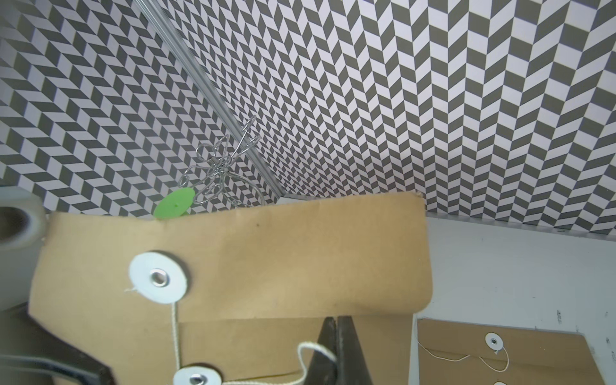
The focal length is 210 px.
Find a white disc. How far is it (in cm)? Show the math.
Location: (157, 274)
Edges: (130, 263), (185, 291)
Size in the image = sqrt((185 - 130)**2 + (291 - 263)**2) = 62 px
Real size ~ 2.6 cm
Distance from the camera = focal length * real size / size in the image = 210 * 2.6 / 62 = 8.8 cm
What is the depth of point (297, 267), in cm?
8.9
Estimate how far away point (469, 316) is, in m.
0.39
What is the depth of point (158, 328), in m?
0.10
